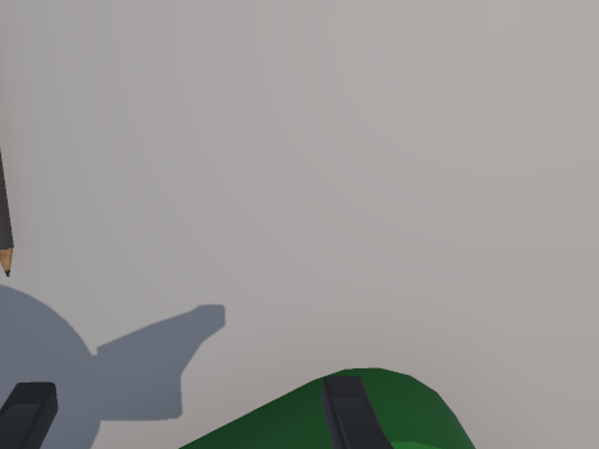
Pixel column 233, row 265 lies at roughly 230 mm from the camera.
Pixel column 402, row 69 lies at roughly 218 mm from the camera.
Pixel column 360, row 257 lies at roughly 234 mm from the camera.
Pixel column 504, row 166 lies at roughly 230 mm from the camera.
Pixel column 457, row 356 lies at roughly 248 mm from the camera.
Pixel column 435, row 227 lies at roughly 233 mm from the camera.
